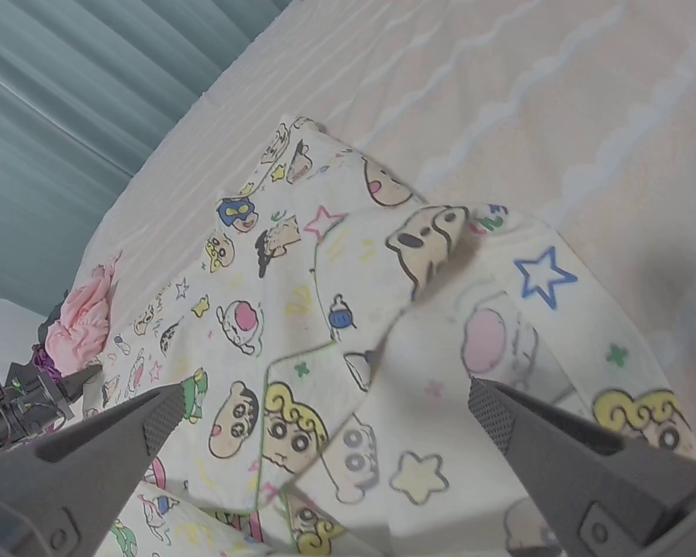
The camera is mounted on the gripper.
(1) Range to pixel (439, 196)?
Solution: approximately 0.172 m
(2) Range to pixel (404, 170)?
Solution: approximately 0.195 m
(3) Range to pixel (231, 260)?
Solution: approximately 0.270 m
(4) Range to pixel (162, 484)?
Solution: approximately 0.194 m
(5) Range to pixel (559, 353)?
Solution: approximately 0.106 m
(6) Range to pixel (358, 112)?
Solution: approximately 0.254 m
